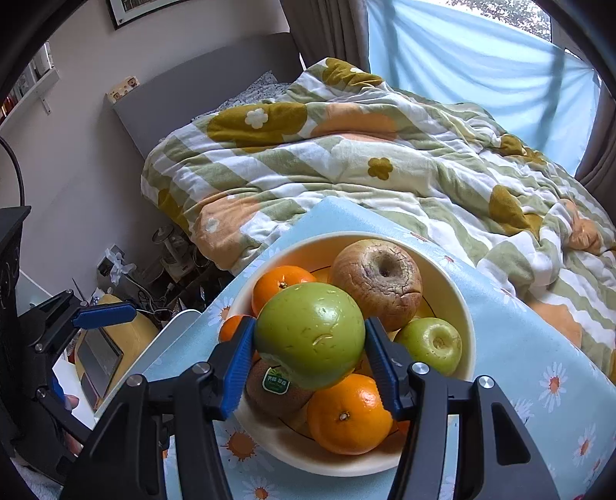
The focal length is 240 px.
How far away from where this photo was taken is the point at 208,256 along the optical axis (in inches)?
23.40

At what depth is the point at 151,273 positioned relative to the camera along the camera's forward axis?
1119 mm

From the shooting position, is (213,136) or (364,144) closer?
(364,144)

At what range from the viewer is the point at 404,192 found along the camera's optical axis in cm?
52.8

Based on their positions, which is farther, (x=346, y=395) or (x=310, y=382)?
(x=346, y=395)

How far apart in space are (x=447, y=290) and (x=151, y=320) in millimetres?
1238

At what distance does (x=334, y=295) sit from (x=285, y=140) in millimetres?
697

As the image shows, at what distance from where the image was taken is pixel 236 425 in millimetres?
163

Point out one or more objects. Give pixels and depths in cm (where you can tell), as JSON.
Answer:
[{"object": "wrinkled brown apple", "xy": [379, 283], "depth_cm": 14.5}, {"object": "cream bowl", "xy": [460, 304], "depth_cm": 15.6}, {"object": "pale blue curtain", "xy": [481, 65]}, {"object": "smaller green apple", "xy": [431, 344], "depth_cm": 13.0}, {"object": "large orange", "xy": [349, 417], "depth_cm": 11.4}, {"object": "big green apple", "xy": [311, 337], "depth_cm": 9.3}]

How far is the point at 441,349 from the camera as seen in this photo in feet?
0.418

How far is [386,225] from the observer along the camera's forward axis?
0.261 m

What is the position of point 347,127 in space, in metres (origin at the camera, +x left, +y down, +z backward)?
(-0.119, -0.407, -0.623)

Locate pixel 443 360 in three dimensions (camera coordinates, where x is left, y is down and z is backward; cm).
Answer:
(-8.6, 6.2, -12.3)

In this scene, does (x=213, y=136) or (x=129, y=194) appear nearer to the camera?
(x=213, y=136)

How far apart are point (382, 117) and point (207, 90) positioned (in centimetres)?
82.5

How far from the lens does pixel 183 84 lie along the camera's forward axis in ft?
2.371

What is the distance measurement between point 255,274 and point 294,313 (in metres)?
0.110

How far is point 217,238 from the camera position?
0.564m
